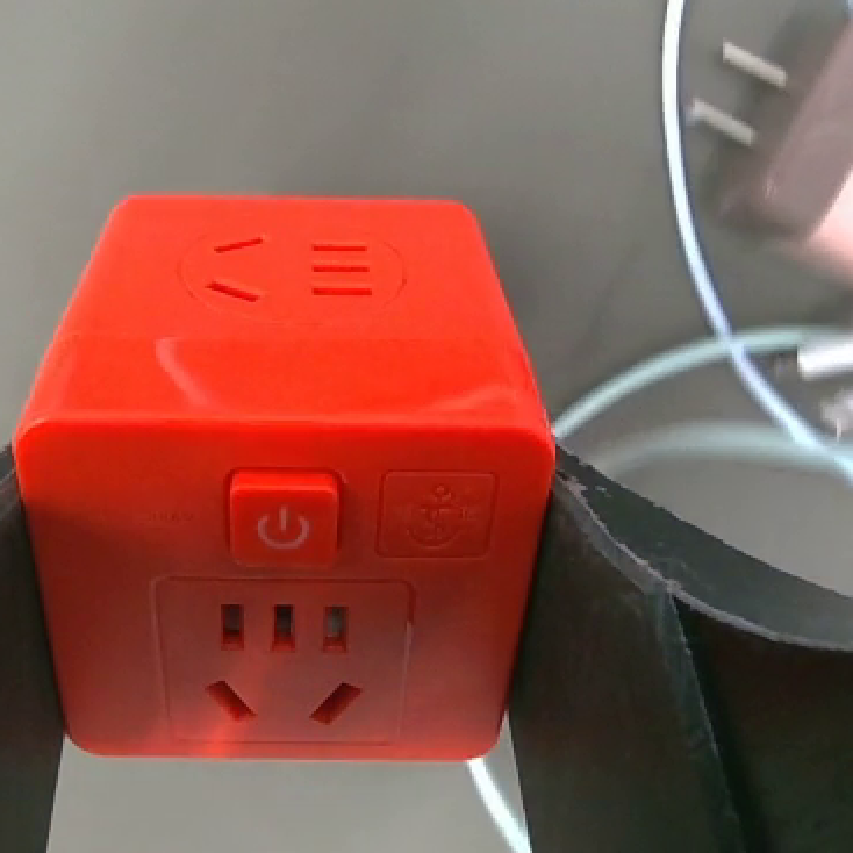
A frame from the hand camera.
the red cube socket grip opening = 0.06 m
the red cube socket distance to camera = 0.10 m
